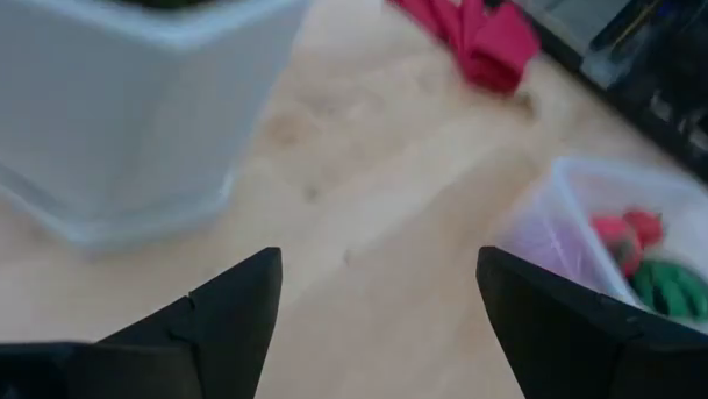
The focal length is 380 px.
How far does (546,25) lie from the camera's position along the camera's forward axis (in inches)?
24.75

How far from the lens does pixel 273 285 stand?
3.75 inches

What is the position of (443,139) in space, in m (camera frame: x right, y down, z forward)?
(0.085, -0.058, 0.361)

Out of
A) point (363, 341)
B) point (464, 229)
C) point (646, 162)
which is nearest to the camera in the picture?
point (363, 341)

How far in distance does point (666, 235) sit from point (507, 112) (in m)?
0.20

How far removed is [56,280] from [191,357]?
0.17 m

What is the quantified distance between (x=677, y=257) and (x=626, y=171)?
90 mm

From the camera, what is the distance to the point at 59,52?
0.360 ft

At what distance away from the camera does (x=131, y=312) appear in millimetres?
180

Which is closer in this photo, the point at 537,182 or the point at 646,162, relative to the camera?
the point at 537,182

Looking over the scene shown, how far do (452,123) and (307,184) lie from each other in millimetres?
188

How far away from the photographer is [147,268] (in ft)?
0.64

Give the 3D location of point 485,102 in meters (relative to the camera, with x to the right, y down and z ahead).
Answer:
(0.151, -0.111, 0.434)

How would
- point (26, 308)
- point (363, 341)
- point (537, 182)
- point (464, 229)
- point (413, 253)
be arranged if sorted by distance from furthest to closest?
point (537, 182), point (464, 229), point (413, 253), point (363, 341), point (26, 308)

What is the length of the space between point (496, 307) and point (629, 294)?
0.505 ft

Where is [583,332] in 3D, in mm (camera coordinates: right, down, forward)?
(40, 23, 66)

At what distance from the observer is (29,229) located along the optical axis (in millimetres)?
183

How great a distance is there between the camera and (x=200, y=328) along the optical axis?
61 millimetres

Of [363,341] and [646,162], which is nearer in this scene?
[363,341]

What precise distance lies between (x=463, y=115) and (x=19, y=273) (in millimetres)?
375

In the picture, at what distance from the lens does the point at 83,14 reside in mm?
100

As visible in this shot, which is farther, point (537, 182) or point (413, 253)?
point (537, 182)

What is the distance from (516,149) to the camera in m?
0.40
